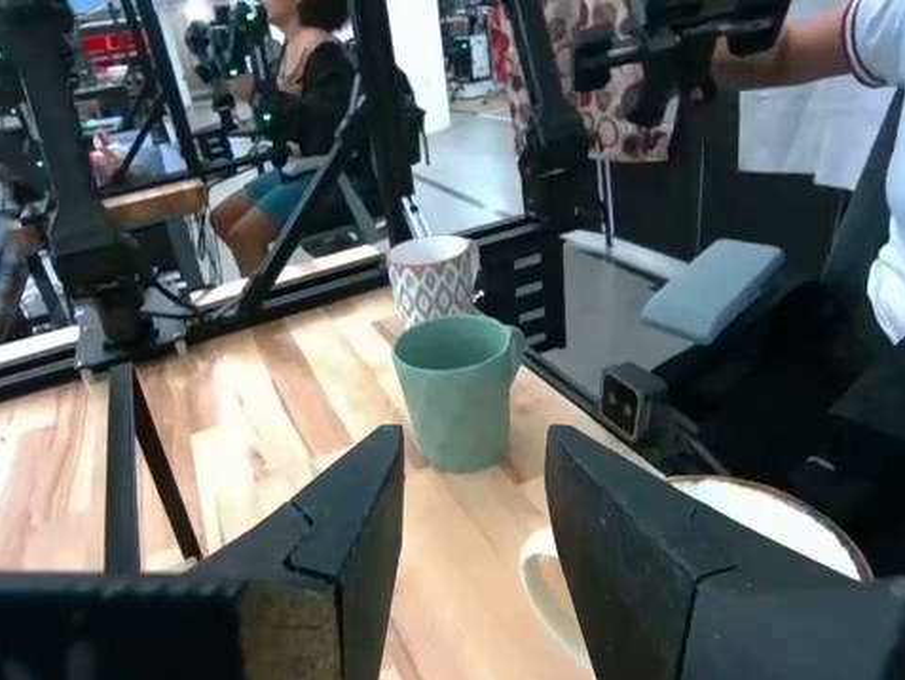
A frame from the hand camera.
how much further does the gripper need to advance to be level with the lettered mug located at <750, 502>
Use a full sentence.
Only counting the approach direction, the lettered mug located at <750, 502> is forward of the fingertip plane by 0.124 m.
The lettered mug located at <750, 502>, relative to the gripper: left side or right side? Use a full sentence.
To line up with the lettered mug located at <750, 502>, the gripper must shift right.
